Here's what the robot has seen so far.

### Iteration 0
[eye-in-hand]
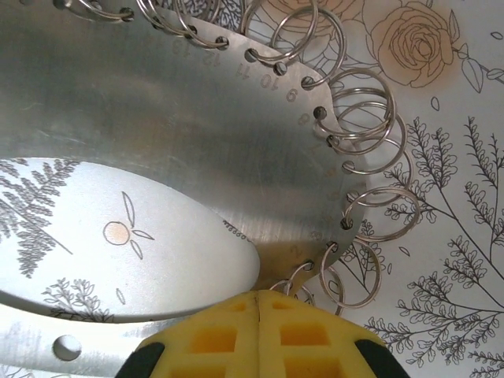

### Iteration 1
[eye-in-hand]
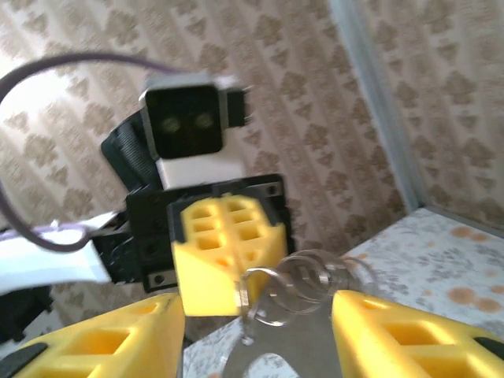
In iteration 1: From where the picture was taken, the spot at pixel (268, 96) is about 73 cm away.
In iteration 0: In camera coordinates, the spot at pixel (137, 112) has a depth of 9 cm.
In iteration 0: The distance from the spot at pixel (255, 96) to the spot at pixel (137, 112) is 4 cm.
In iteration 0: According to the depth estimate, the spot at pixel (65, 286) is 10 cm from the camera.
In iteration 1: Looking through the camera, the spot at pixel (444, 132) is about 64 cm away.
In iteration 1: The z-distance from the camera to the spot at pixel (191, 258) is 13 cm.
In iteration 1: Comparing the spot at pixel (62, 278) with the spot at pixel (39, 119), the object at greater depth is the spot at pixel (39, 119).
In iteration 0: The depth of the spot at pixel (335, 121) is 10 cm.
